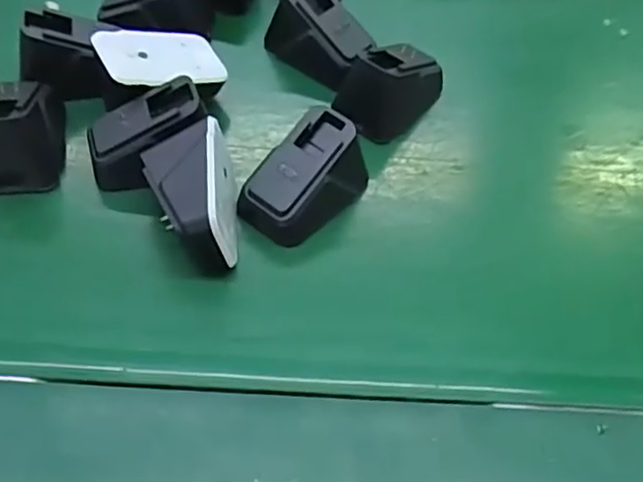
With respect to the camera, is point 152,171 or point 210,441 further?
point 152,171

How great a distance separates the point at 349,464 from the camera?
0.26 metres

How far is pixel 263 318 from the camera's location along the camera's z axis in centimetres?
33.2

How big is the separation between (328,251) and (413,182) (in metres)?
0.06

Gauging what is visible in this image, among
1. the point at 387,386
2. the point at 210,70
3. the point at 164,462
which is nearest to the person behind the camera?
the point at 164,462

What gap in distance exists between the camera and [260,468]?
0.26 metres

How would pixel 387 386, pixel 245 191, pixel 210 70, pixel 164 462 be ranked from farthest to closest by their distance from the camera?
pixel 210 70 > pixel 245 191 > pixel 387 386 > pixel 164 462

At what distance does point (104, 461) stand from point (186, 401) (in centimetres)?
4.0

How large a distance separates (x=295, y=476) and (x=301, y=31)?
0.26 m

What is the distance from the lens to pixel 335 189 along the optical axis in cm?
33.2

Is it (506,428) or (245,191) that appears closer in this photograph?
(506,428)

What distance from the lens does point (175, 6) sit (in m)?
0.39

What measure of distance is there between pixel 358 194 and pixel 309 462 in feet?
0.47

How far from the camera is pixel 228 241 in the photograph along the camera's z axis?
310mm

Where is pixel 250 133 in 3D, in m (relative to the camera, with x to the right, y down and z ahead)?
(-0.041, -0.063, 0.376)

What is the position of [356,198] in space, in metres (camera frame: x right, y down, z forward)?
(0.019, -0.023, 0.348)

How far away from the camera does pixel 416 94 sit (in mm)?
380

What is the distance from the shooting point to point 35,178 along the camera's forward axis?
0.33 meters

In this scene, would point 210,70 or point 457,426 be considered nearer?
point 457,426

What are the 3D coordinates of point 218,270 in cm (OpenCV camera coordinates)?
(-5.0, 1.4, 31.1)

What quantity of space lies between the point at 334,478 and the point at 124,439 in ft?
0.28

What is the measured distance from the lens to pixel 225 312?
32.7cm

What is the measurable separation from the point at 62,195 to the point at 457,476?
9.38 inches
